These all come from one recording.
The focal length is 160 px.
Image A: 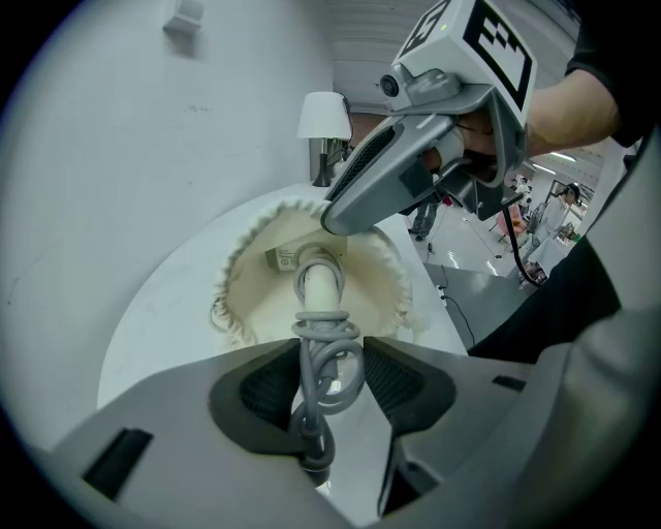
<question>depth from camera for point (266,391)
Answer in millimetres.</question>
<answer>56 millimeters.</answer>
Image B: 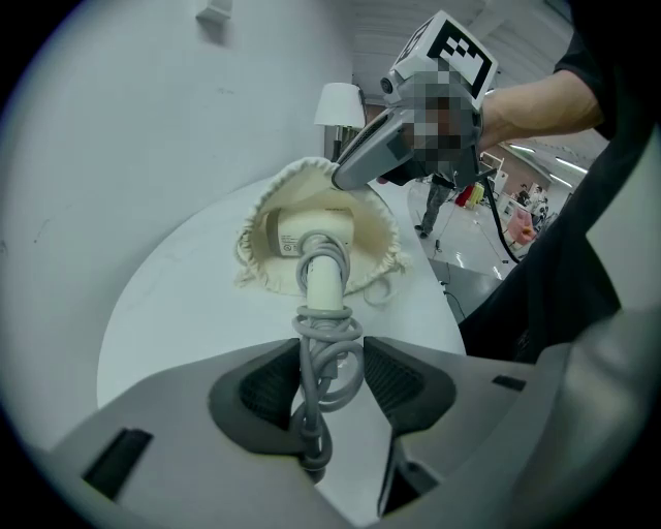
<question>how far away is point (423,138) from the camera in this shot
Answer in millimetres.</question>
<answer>94 millimeters.</answer>
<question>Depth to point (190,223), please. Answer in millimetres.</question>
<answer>293 millimeters.</answer>
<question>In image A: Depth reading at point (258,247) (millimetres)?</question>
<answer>123 millimeters.</answer>
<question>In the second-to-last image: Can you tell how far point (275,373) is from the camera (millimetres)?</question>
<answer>64 millimeters.</answer>
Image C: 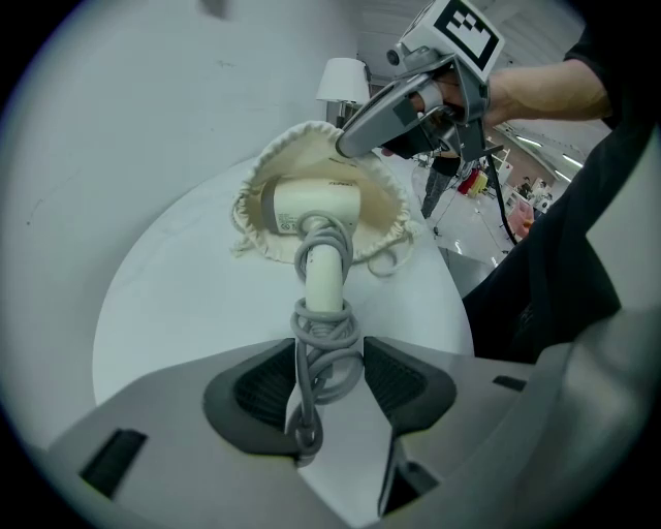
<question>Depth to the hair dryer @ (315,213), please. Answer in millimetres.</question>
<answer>160 millimeters.</answer>
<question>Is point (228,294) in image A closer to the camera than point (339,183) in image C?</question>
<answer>Yes.</answer>
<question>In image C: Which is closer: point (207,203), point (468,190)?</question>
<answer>Point (207,203).</answer>
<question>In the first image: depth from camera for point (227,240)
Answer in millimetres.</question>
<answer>310 millimeters.</answer>
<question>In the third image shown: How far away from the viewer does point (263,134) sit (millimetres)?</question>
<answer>455 millimeters.</answer>
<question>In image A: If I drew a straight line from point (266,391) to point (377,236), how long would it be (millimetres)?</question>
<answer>124 millimeters.</answer>
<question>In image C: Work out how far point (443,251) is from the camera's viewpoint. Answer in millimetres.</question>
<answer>1347 millimeters.</answer>
